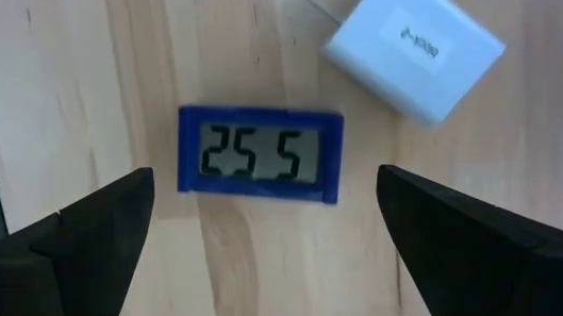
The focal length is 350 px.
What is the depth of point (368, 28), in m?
0.11
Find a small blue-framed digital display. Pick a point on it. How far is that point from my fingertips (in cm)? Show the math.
Where the fingertips would meet: at (274, 184), depth ≈ 10.9 cm
Small blue-framed digital display: at (261, 153), depth ≈ 13.2 cm
Ahead = object depth - fingertip depth = 13.2 - 10.9 = 2.3 cm
Right of the fingertips ≈ -0.3 cm
Down from the fingertips ≈ -0.8 cm
Total distance = √(ahead² + right² + down²) = √(2.3² + (-0.3)² + (-0.8)²) = 2.5 cm
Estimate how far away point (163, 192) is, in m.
0.15
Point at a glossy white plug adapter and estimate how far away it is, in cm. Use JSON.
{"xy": [413, 43], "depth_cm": 11.1}
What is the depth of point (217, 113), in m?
0.13
